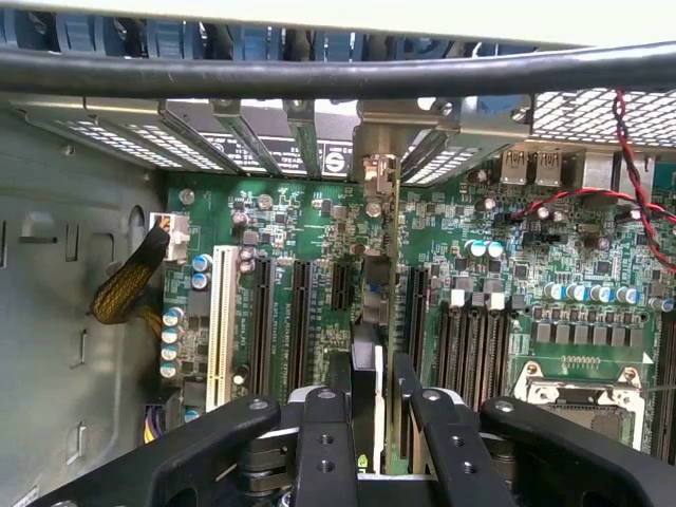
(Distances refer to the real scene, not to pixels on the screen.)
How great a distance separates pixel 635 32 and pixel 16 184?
161 millimetres

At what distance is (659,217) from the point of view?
0.737 ft

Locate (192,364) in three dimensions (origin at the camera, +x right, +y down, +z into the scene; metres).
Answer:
(-0.078, 0.057, 0.223)

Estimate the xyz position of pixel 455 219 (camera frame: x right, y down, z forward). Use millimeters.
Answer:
(64, -21, 225)

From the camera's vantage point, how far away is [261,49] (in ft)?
0.321

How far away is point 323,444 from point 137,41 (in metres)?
0.107

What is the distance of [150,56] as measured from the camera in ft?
0.323

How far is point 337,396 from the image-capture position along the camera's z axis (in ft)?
0.366

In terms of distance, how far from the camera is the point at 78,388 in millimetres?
168

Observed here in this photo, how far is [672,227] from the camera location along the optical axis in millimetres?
227

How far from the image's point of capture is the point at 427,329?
22.6cm

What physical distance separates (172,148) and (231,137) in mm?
28

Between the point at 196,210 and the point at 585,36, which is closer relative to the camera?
the point at 585,36

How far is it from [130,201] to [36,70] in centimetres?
13.0

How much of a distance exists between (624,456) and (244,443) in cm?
8.0

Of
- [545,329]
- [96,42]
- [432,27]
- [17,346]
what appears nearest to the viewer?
[432,27]

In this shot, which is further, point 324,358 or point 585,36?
point 324,358

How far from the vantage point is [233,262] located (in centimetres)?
21.6

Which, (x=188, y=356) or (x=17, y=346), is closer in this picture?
(x=17, y=346)

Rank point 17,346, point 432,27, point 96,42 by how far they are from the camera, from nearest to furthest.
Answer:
point 432,27
point 96,42
point 17,346

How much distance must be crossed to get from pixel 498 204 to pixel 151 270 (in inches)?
6.86

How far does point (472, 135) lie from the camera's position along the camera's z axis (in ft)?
0.386

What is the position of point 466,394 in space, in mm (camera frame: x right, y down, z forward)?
(70, 74, 226)
